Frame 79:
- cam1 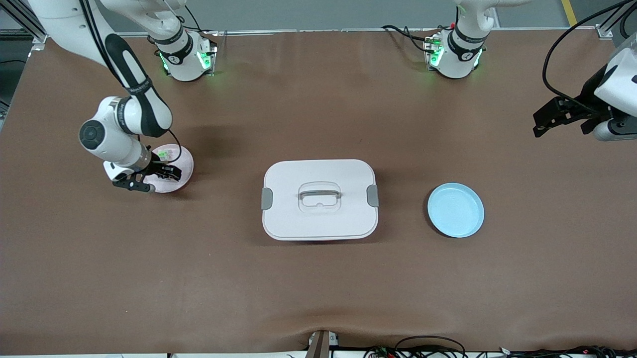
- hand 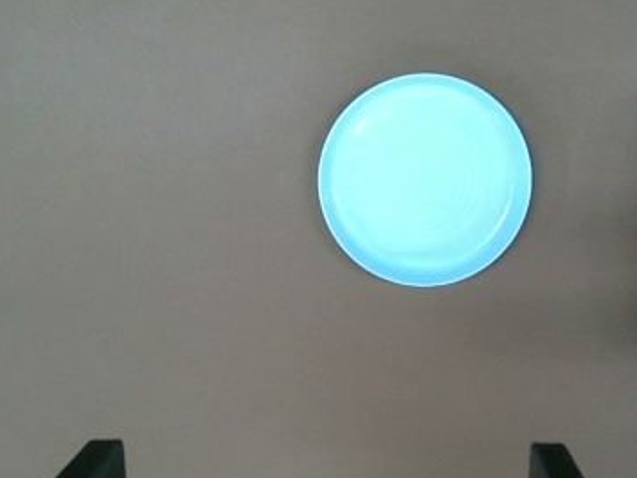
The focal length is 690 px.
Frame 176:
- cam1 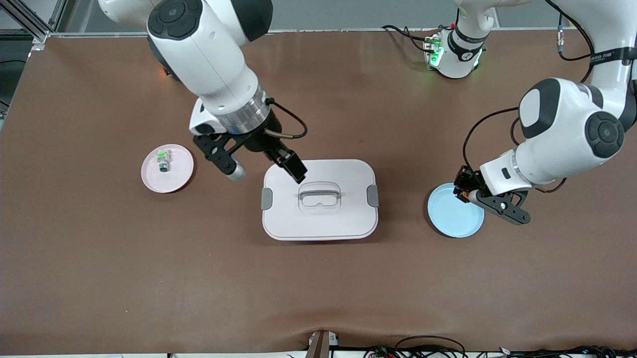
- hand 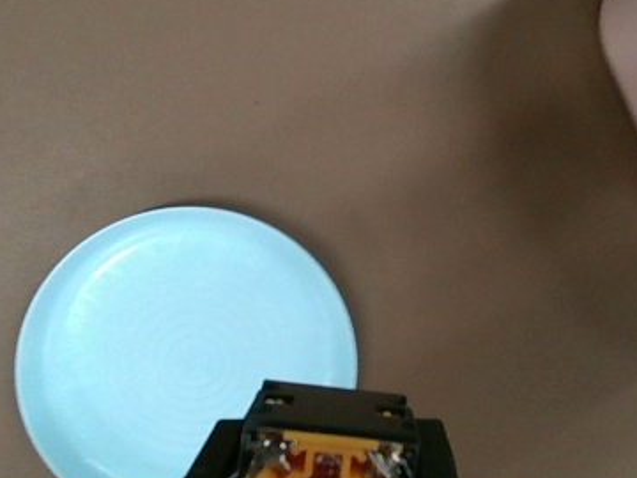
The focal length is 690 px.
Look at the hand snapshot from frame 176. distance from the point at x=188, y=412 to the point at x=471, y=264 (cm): 18.9
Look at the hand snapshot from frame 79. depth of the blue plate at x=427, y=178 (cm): 60.0
